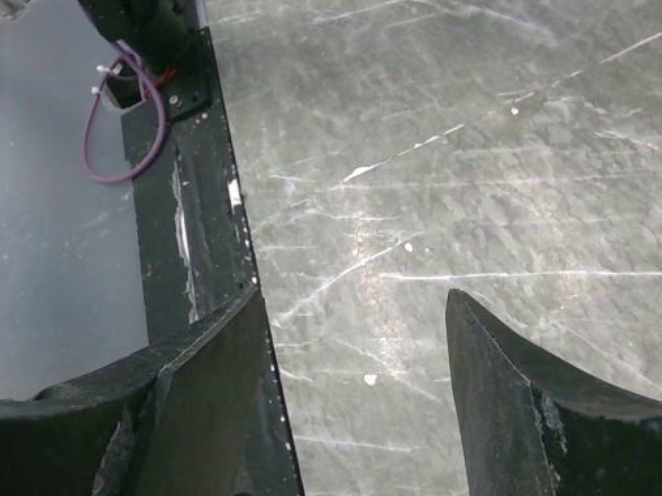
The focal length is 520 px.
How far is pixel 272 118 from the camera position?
514 millimetres

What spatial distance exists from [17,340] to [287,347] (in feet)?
1.03

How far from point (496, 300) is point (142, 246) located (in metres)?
0.35

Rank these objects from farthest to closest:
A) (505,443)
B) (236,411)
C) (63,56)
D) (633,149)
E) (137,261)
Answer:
(63,56), (137,261), (633,149), (236,411), (505,443)

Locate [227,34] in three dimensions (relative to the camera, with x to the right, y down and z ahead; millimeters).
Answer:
(-116, -241, 585)

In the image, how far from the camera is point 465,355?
4.49 inches

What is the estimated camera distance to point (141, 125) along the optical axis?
583 millimetres

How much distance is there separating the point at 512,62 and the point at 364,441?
331mm

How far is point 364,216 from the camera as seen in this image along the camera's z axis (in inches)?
17.11

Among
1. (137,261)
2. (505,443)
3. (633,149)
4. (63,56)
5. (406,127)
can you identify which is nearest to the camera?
(505,443)

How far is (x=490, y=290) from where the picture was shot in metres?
0.37

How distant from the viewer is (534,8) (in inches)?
17.08

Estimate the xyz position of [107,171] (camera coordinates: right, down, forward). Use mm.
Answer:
(-245, -84, 582)

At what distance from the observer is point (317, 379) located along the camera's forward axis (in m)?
0.40

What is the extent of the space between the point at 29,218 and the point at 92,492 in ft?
2.08

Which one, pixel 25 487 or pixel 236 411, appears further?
pixel 236 411

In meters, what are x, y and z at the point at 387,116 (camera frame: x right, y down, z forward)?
(0.051, -0.118, 0.458)

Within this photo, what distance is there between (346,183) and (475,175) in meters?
0.11

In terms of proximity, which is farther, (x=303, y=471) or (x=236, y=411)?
(x=303, y=471)

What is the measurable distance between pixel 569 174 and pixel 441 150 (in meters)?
0.10

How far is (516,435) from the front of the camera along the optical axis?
0.07 meters

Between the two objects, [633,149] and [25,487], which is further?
[633,149]

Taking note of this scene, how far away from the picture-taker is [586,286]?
1.129 ft
